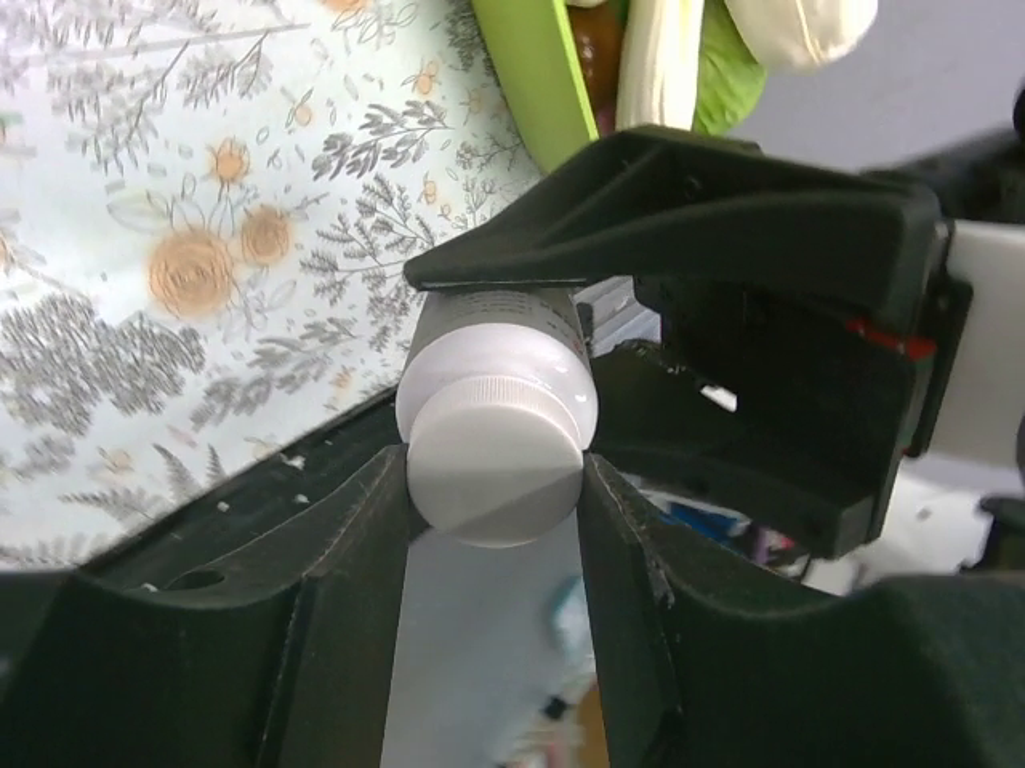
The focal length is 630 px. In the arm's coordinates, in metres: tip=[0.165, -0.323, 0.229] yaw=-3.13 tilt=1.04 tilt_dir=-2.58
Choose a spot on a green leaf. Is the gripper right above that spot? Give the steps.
Green leaf: pixel (731, 79)
Spot straight below the gripper: (494, 465)
Error right in the picture ≈ 0.344 m
Error up in the picture ≈ 0.099 m
Picture right, in the arm's axes = (cos(yaw), sin(yaw)) = (cos(-3.13), sin(-3.13)) = (-1.000, -0.012)
Picture up, in the arm's axes = (-sin(yaw), cos(yaw)) = (0.012, -1.000)
Move = error right · picture right + error up · picture up = 0.344 · (-1.000, -0.012) + 0.099 · (0.012, -1.000) = (-0.343, -0.103) m
New position = tip + move = (0.165, -0.323) + (-0.343, -0.103) = (-0.178, -0.426) m
Length of the move = √((-0.343)² + (-0.103)²) = 0.358 m
Lined up (within 0.02 m)? 0.358 ≥ 0.02, so no
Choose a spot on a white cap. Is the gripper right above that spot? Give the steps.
White cap: pixel (497, 456)
Spot straight below the gripper: (494, 465)
Error right in the picture ≈ -0.012 m
Error up in the picture ≈ 0.011 m
Picture right, in the arm's axes = (cos(yaw), sin(yaw)) = (cos(-3.13), sin(-3.13)) = (-1.000, -0.012)
Picture up, in the arm's axes = (-sin(yaw), cos(yaw)) = (0.012, -1.000)
Move = error right · picture right + error up · picture up = -0.012 · (-1.000, -0.012) + 0.011 · (0.012, -1.000) = (0.012, -0.011) m
New position = tip + move = (0.165, -0.323) + (0.012, -0.011) = (0.177, -0.334) m
Length of the move = √(0.012² + (-0.011)²) = 0.016 m
Lined up (within 0.02 m)? 0.016 < 0.02, so yes
